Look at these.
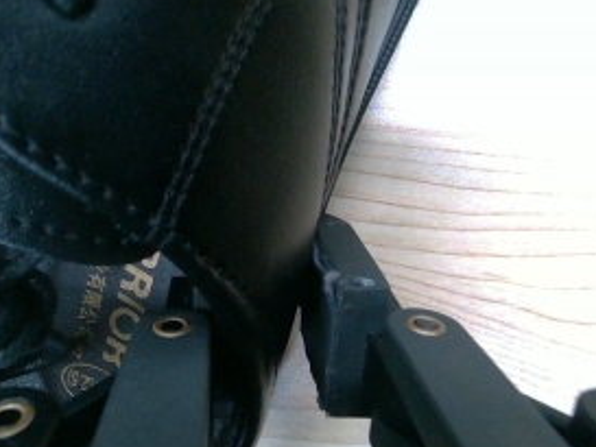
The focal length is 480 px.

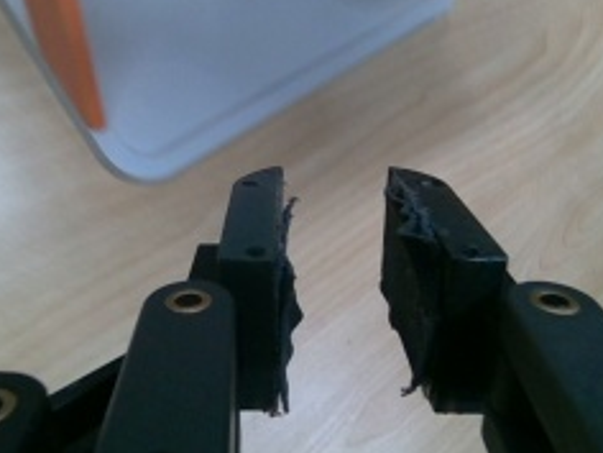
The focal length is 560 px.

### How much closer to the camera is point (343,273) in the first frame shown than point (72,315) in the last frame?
14 cm.

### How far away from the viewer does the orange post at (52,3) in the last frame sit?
Roughly 17 cm.

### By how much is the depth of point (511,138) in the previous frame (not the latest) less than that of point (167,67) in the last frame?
12 cm.

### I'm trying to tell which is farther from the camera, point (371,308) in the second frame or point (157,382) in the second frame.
Point (371,308) in the second frame.

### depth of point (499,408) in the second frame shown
Roughly 8 cm.

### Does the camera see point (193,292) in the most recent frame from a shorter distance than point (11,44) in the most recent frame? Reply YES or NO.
YES.

